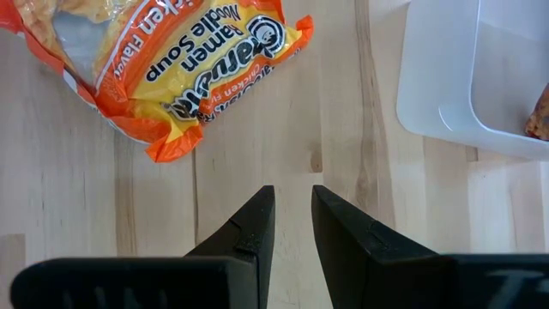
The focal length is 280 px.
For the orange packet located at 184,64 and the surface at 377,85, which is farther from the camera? That's the surface at 377,85.
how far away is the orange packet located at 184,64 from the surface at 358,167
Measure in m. Somewhere around 0.137 metres.
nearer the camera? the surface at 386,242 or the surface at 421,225 The surface at 386,242.
